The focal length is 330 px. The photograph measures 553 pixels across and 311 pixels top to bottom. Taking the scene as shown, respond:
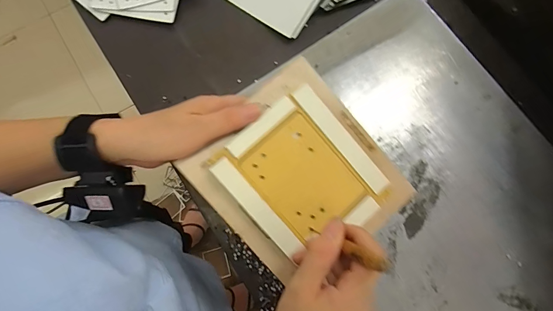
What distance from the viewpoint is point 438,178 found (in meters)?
0.354

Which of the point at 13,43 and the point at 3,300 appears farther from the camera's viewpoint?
the point at 13,43

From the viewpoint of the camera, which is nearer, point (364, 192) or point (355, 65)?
point (364, 192)

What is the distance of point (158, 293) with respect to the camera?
25.7 cm

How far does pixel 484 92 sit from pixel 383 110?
121 millimetres

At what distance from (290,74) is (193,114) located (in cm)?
10.0

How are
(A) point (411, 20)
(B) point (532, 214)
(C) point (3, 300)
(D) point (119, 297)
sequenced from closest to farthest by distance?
(C) point (3, 300)
(D) point (119, 297)
(B) point (532, 214)
(A) point (411, 20)

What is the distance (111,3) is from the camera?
0.406 meters

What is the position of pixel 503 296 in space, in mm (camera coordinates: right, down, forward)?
(229, 142, 331)

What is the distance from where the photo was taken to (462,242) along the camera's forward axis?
0.340 metres

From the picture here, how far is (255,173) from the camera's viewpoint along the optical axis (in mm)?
299

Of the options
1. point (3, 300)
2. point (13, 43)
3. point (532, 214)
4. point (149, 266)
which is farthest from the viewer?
point (13, 43)

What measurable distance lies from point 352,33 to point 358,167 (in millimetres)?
169

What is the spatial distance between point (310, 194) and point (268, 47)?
219mm

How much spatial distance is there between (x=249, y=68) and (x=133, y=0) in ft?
0.533

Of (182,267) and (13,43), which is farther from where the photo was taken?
(13,43)

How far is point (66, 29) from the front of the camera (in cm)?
152.4

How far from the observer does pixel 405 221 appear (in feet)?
1.127

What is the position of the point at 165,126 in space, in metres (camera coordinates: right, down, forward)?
(-0.094, -0.024, 0.276)

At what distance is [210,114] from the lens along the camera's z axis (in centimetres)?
28.8

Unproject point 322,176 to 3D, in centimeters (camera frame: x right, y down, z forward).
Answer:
(4.4, 2.0, 30.9)

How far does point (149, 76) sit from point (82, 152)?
0.534 feet

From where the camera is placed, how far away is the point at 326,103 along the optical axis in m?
0.320
